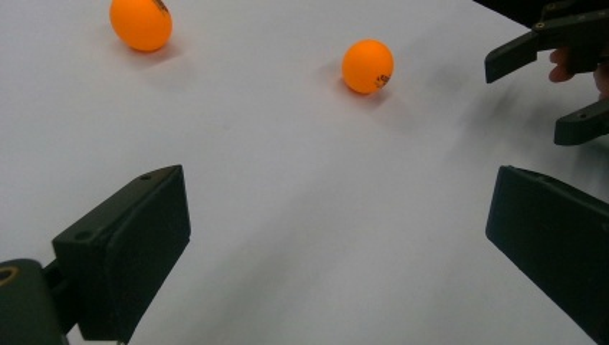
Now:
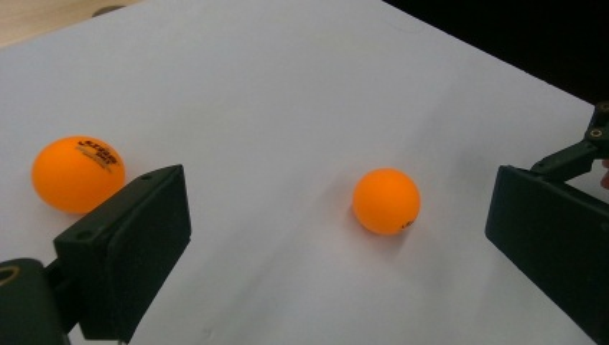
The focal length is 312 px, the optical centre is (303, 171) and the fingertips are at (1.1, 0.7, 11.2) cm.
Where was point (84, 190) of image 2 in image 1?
[146, 24]
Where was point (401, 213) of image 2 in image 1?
[378, 71]
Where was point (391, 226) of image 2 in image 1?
[371, 83]
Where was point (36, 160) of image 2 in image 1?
[114, 1]
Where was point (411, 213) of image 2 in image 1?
[387, 70]
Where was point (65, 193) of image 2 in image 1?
[133, 24]
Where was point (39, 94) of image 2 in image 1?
out of view
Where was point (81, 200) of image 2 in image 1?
[145, 32]
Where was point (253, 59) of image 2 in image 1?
out of view
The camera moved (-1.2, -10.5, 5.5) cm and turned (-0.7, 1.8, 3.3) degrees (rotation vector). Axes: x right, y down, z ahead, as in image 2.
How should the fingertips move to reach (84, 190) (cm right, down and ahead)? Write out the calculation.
In image 1: (146, 24)
Lens distortion: small
Corrected for the turn = (146, 24) rotated by (0.7, -1.8, -3.3) degrees = (124, 27)
Shift in y = 27 - 190 = -163 px
Pixels from centre = 27 - 171 = -144 px
Depth = (focal length * move down - pixels from centre * move ahead) / shift = (312 * (-10.5) - (-144) * 5.5) / (-163) = (-3276 - (-792)) / (-163) = -2484 / (-163) = 15.2 cm
Right of the camera ≈ -10.8 cm
Down from the camera ≈ 0.9 cm
From the fingertips = (right, down, depth) - fingertips = (-10.8, 0.9, 15.2) - (1.1, 0.7, 11.2) = (-11.9, 0.2, 4.0) cm
Would the fingertips close on that exact spot? no
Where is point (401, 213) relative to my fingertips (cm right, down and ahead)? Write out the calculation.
In image 1: (378, 71)
Lens distortion: small
Corrected for the turn = (378, 71) rotated by (0.7, -1.8, -3.3) degrees = (362, 64)
Shift in y = 64 - 213 = -149 px
Pixels from centre = 64 - 171 = -107 px
Depth = (focal length * move down - pixels from centre * move ahead) / shift = (312 * (-10.5) - (-107) * 5.5) / (-149) = (-3276 - (-588.5)) / (-149) = -2687.5 / (-149) = 18.0 cm
Right of the camera = (x - centre x) * depth / focal length = (401 - 303) * 18.0 / 312 = 5.7 cm
Down from the camera = (y - centre y) * depth / focal length = (213 - 171) * 18.0 / 312 = 2.4 cm
From the fingertips = (right, down, depth) - fingertips = (5.7, 2.4, 18.0) - (1.1, 0.7, 11.2) = (4.6, 1.7, 6.8) cm
Would the fingertips close on that exact spot? no
